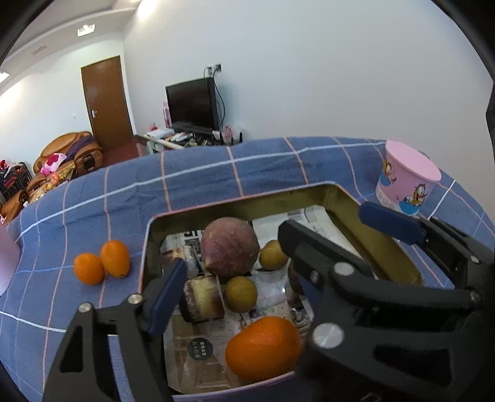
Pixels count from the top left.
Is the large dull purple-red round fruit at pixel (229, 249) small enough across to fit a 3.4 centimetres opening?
No
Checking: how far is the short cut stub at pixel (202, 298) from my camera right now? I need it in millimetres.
Depth: 115 millimetres.
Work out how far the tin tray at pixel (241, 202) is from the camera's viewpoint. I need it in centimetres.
The tin tray at pixel (241, 202) sits about 18.4 centimetres away.
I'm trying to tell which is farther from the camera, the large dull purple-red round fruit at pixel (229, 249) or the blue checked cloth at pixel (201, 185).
It would be the blue checked cloth.
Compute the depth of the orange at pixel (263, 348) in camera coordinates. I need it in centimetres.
Estimated at 8.1 centimetres.
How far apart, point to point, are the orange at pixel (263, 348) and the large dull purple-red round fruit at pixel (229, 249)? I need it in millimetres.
Just about 72 millimetres.
